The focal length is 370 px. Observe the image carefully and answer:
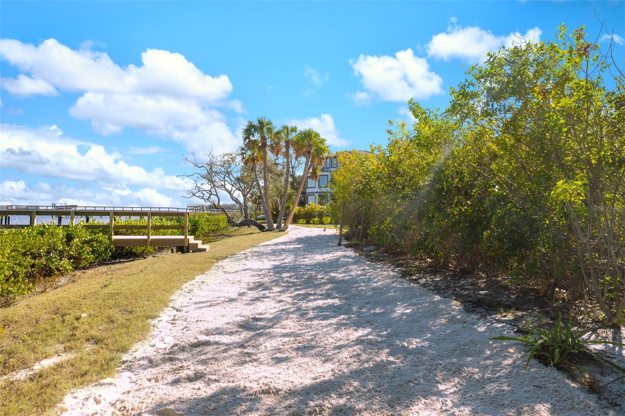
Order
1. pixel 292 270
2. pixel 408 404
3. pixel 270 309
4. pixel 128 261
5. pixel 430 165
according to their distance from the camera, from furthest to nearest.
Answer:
1. pixel 128 261
2. pixel 292 270
3. pixel 430 165
4. pixel 270 309
5. pixel 408 404

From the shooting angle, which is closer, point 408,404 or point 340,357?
point 408,404

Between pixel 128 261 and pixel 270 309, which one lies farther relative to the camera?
pixel 128 261

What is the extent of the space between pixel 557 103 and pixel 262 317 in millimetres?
4589

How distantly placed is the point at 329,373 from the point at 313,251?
9.03 meters

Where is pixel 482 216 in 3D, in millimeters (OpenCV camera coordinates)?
(2832, 140, 6195)

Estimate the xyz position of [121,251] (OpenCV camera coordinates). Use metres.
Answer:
(-6.88, 1.56, 13.40)

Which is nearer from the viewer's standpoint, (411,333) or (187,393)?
(187,393)

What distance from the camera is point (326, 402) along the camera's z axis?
9.96ft

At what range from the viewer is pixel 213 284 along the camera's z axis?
293 inches

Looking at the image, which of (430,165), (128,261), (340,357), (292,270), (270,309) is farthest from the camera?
(128,261)

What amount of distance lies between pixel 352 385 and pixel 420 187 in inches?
191

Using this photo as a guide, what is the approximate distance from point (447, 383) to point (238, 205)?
2843 centimetres

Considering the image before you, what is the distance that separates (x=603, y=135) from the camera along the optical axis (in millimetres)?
3982

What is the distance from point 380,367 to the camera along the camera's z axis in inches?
142

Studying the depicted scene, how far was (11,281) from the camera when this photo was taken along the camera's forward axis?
23.9 feet

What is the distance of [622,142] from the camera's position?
3.99m

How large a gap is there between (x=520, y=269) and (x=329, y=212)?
15.7 meters

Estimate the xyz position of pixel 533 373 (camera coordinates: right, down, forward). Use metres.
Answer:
(2.01, 1.51, 3.38)

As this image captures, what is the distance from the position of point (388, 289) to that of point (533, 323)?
8.39 feet

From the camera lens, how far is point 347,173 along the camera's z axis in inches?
647

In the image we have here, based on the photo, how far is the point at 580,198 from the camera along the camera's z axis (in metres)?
3.82

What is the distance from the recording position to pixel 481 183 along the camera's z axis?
6.09 metres
